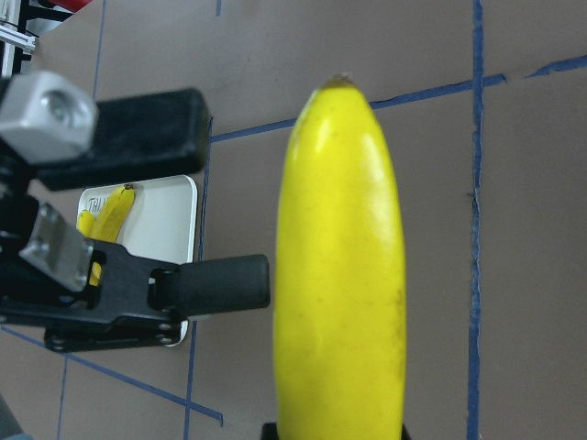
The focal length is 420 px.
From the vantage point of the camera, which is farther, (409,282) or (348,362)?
(409,282)

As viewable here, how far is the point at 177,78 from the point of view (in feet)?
2.418

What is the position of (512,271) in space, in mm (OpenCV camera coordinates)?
(193, 47, 375)

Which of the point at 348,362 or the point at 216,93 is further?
the point at 216,93

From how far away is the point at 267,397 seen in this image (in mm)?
533

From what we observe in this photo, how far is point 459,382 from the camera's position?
392mm

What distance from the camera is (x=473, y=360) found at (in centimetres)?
38.7

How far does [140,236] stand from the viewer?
749 millimetres

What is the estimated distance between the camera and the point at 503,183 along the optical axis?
1.272 ft

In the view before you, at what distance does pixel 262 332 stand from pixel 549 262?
33.9 centimetres

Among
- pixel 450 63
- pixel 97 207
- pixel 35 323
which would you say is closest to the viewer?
pixel 35 323

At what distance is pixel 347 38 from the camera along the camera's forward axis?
0.518 m

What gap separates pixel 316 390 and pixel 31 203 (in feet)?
0.489

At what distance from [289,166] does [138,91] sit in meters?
0.771

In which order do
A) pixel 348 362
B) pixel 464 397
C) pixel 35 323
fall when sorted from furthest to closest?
pixel 464 397 > pixel 35 323 > pixel 348 362

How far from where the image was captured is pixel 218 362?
59.3 centimetres

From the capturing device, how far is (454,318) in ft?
1.317

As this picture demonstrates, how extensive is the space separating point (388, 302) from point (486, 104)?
348 mm

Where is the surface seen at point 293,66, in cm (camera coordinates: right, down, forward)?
(-0.2, -20.4, 56.9)

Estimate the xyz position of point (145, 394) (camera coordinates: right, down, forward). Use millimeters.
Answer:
(-243, 287, 689)

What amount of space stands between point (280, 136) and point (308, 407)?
0.476 meters

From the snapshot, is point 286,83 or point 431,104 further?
point 286,83

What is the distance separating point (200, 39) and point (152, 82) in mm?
139
